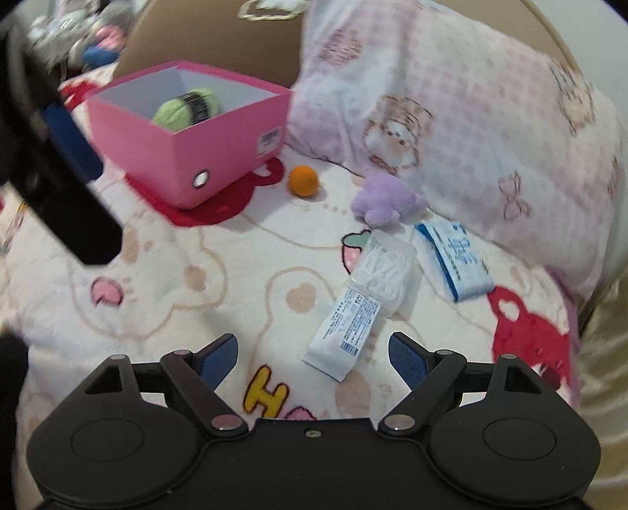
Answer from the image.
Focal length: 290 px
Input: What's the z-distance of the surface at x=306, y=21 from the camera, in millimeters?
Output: About 394 mm
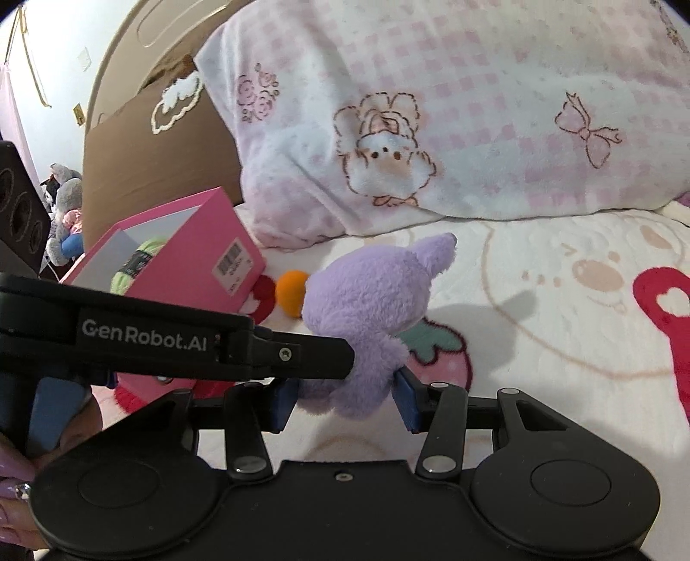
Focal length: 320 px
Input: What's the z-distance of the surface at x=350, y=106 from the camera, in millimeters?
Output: About 286 mm
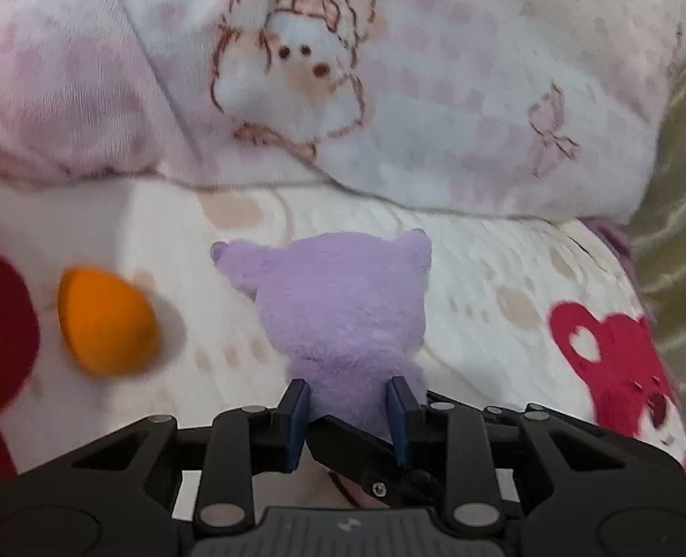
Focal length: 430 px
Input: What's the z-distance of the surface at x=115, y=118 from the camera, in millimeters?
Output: About 180 mm
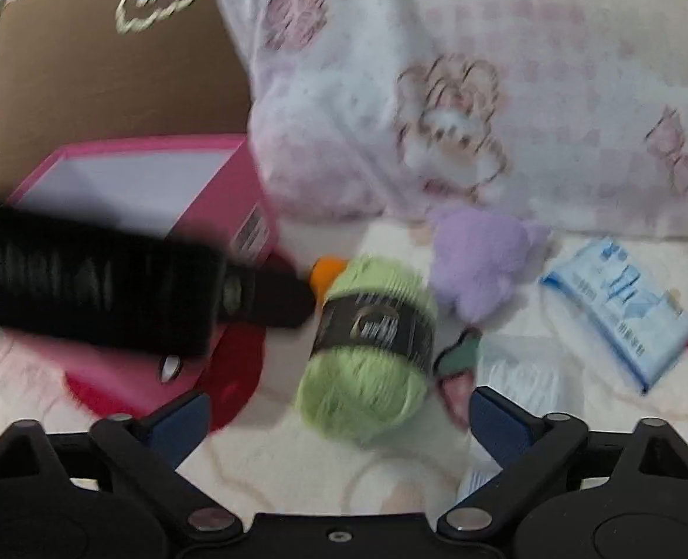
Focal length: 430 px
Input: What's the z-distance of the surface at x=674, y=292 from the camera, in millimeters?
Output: About 290 mm
